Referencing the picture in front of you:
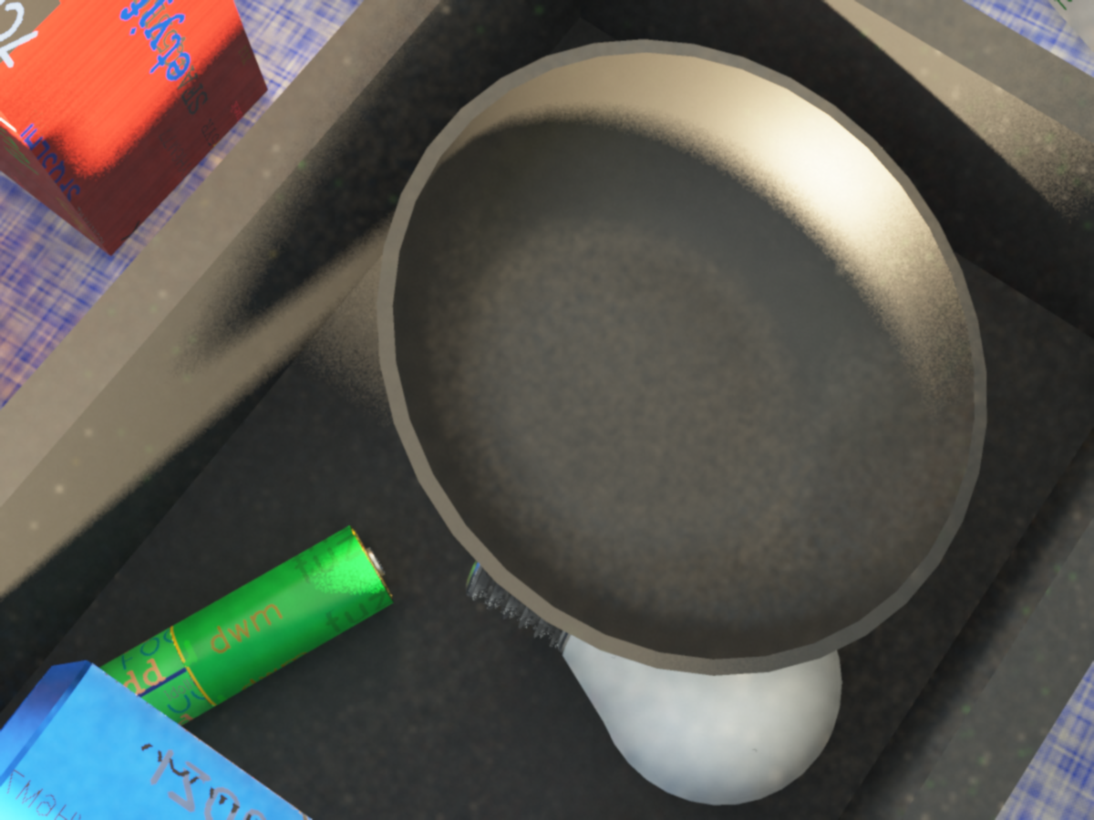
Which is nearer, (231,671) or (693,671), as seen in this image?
(693,671)

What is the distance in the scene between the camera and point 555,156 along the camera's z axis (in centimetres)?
30.3

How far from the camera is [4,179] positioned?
1.261ft

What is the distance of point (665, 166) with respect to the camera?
1.033ft

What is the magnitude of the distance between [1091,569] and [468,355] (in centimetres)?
12.9

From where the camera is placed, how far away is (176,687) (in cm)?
32.0

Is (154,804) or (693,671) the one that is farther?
(693,671)

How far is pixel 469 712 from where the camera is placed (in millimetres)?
336

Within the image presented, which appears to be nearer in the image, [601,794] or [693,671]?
[693,671]

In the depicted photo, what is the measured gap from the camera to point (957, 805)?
25.9 centimetres

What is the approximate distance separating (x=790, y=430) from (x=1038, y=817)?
0.356ft

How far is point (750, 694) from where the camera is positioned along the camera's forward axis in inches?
11.24

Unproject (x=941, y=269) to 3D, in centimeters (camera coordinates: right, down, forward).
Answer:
(8.5, -3.0, 30.6)

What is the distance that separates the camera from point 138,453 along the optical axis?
1.042ft

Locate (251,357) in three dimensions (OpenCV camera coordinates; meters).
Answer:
(-0.070, -0.012, 0.340)

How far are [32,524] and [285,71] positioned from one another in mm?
157

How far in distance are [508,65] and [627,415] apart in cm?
11.3

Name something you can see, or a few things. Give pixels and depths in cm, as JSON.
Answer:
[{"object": "bowl", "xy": [682, 357], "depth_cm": 31.4}]
